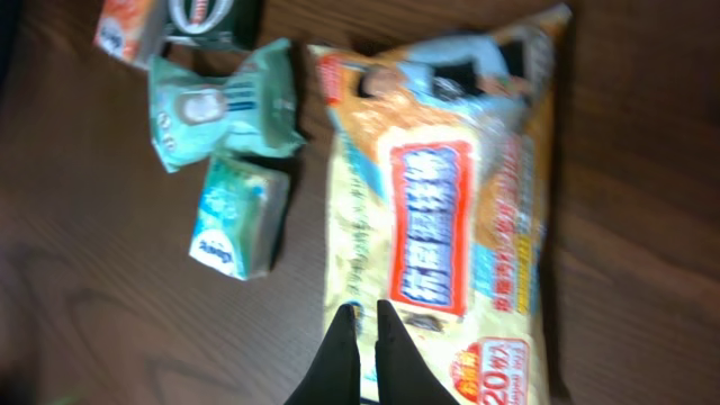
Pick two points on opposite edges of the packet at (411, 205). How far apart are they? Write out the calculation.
True span ~ 11.5 cm
Opposite edges: (327, 205), (546, 205)
Apparent span = 546 - 327 = 219 px
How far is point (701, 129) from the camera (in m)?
0.172
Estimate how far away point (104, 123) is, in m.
0.321
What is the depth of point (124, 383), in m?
0.316
